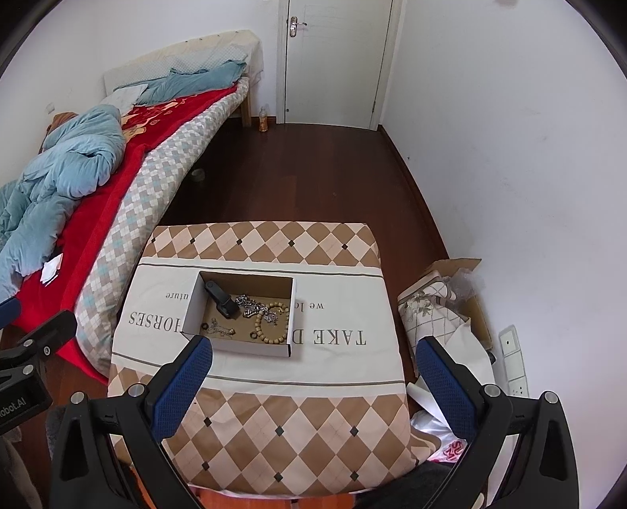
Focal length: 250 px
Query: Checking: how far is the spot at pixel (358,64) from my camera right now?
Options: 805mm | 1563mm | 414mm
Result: 1563mm
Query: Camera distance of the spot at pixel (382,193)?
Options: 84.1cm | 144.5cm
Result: 144.5cm
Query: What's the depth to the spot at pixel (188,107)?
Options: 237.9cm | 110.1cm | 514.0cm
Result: 110.1cm
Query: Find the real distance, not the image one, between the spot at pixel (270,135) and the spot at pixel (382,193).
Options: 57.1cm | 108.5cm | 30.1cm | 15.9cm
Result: 108.5cm
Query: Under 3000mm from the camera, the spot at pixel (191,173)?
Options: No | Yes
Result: Yes
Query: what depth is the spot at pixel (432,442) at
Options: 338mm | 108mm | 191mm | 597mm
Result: 338mm
